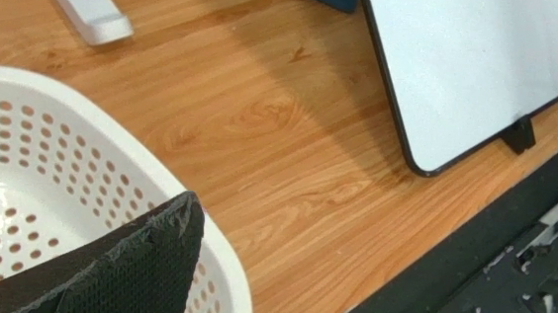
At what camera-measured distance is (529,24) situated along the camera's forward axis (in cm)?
56.3

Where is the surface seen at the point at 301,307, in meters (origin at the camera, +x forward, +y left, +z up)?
(0.454, -0.017, -0.104)

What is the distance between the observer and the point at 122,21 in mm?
505

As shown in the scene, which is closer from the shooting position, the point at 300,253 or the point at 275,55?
the point at 300,253

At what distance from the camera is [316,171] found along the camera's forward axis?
51.4 cm

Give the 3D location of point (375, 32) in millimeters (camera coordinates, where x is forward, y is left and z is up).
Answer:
(468, -72, 92)

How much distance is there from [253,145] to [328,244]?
9.7 cm

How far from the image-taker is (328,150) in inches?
20.73

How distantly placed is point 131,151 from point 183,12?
21.5 centimetres

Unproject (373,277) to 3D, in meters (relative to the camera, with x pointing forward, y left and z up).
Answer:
(0.479, -0.072, -0.091)

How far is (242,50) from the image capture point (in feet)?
1.827

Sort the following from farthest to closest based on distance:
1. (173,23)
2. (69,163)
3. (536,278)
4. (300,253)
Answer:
(173,23) → (536,278) → (300,253) → (69,163)

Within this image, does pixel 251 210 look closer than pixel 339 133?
Yes

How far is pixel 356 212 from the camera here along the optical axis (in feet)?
1.651

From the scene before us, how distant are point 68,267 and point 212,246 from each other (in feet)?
0.858

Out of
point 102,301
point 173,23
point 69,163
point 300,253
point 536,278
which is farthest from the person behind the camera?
point 173,23

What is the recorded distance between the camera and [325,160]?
1.707 feet

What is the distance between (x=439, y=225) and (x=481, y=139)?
85mm

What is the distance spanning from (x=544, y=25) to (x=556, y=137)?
11.4cm

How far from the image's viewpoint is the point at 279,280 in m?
0.459

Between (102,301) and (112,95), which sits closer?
(102,301)

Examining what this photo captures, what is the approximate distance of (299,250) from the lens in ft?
1.561

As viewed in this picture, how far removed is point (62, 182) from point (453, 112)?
293mm
